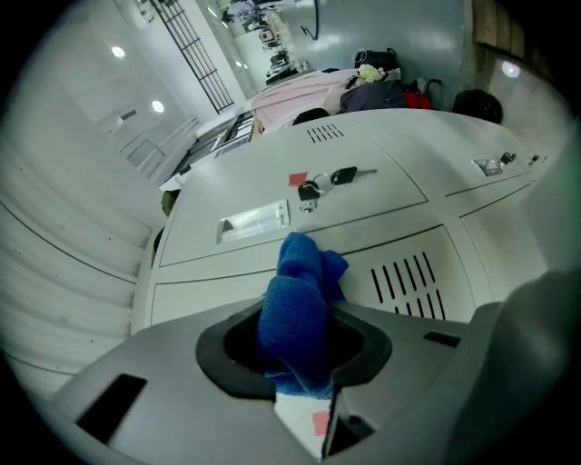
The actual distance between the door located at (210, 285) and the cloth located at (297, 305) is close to 13 centimeters.
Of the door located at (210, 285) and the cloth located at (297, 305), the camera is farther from the door.
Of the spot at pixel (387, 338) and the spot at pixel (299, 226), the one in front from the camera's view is the spot at pixel (387, 338).
